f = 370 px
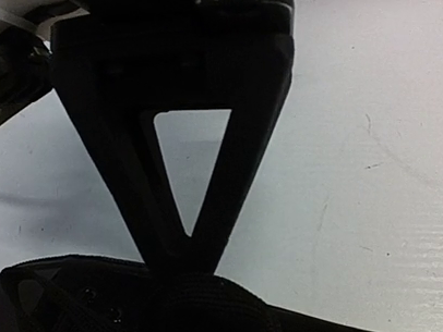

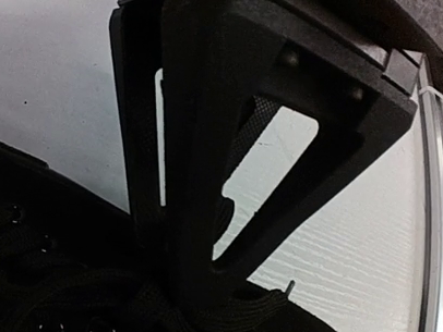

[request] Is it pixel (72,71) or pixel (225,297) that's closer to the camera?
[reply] pixel (225,297)
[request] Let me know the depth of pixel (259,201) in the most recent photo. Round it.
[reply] roughly 21cm
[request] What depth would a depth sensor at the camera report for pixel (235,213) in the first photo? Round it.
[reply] roughly 11cm
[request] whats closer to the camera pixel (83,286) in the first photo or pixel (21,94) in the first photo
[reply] pixel (21,94) in the first photo
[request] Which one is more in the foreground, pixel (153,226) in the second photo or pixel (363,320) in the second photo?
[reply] pixel (153,226) in the second photo
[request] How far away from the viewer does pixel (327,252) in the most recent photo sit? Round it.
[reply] roughly 21cm
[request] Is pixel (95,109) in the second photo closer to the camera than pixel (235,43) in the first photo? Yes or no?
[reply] no
